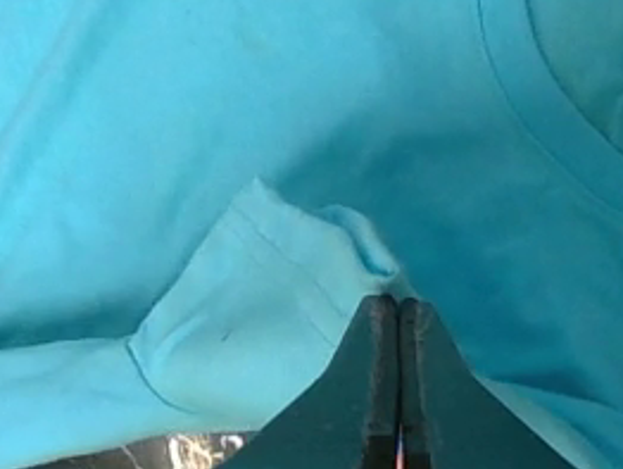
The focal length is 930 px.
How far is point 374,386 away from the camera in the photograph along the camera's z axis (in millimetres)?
104

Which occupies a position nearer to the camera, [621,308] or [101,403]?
[621,308]

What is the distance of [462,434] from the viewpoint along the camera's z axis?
0.09 metres

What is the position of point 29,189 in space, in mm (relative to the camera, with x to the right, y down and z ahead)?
(-117, -19, 403)

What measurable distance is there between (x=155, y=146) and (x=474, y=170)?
129 millimetres

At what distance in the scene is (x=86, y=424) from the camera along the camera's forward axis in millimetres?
379

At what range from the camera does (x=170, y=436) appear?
38.8 centimetres

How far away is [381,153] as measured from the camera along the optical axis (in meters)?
0.33

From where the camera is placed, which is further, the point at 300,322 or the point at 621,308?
the point at 621,308

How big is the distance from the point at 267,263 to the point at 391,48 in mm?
94

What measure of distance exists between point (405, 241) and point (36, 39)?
0.576ft

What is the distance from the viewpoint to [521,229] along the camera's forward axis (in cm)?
31.5

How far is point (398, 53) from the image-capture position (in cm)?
32.3

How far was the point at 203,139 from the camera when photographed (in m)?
0.36

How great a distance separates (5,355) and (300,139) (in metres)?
0.16

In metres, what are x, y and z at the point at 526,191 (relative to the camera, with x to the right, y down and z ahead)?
(0.074, -0.015, 0.312)

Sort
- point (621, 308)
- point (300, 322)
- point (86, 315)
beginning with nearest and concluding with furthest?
point (300, 322) < point (621, 308) < point (86, 315)

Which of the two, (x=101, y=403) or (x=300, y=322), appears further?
(x=101, y=403)

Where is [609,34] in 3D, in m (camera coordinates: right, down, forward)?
(0.096, -0.064, 0.290)

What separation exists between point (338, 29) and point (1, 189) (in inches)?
6.69

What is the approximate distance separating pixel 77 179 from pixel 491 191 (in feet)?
0.57

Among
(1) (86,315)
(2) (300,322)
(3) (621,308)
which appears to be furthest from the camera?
(1) (86,315)

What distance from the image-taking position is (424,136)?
0.32 metres
